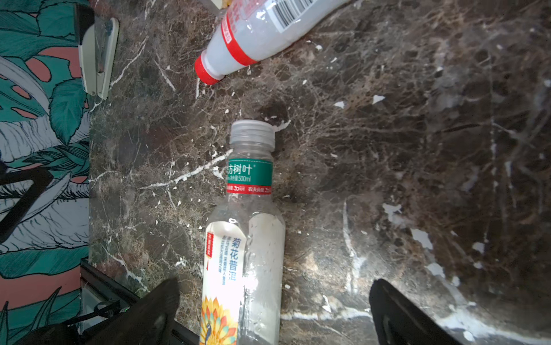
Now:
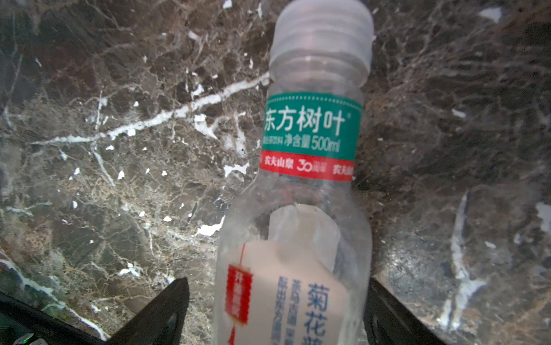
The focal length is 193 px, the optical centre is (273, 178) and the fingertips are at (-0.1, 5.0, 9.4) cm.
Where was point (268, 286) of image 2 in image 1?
[219, 239]
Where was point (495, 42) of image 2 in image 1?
[344, 118]
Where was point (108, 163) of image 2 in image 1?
[173, 197]
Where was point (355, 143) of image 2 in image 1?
[271, 177]
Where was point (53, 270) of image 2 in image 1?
[142, 264]
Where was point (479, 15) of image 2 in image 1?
[334, 106]
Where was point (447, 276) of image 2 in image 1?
[345, 255]
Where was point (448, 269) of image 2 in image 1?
[344, 250]
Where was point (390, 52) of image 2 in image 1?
[298, 127]
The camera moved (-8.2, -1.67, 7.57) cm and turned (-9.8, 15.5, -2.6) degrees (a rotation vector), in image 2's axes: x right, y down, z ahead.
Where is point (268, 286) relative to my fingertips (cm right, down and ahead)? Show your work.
Same point in image 1: (219, 239)
Lens distortion: small
With the camera's turn undone = (219, 239) rotated by (9.8, -15.5, 2.6) degrees = (158, 205)
Disparity in x = 158 - 268 = -110 px
Pixels from centre = 158 - 273 = -115 px
Depth = (focal length · move right - pixels from centre · move ahead) / disparity = (193 · (-8.2) - (-115) · 7.57) / (-110) = (-1582.6 - (-870.55)) / (-110) = -712.05 / (-110) = 6.5 cm
Right of the camera ≈ -0.2 cm
Down from the camera ≈ 3.3 cm
Offset = (right, down, depth) - fingertips = (-0.2, 3.3, 6.5) - (-0.1, 5.0, 9.4) = (-0.1, -1.7, -2.9) cm
Between the fingers? no
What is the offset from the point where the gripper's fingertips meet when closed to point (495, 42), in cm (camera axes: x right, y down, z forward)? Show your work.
Same point in image 1: (344, 118)
Lens distortion: small
With the camera's turn undone = (344, 118) rotated by (9.8, -15.5, 2.6) degrees = (295, 87)
Disparity in x = 295 - 495 = -200 px
Pixels from centre = 295 - 273 = 22 px
Depth = (focal length · move right - pixels from centre · move ahead) / disparity = (193 · (-8.2) - 22 · 7.57) / (-200) = (-1582.6 - 166.54) / (-200) = -1749.14 / (-200) = 8.7 cm
Right of the camera ≈ 10.0 cm
Down from the camera ≈ -5.8 cm
Offset = (right, down, depth) - fingertips = (10.0, -5.8, 8.7) - (-0.1, 5.0, 9.4) = (10.1, -10.8, -0.7) cm
Between the fingers? no
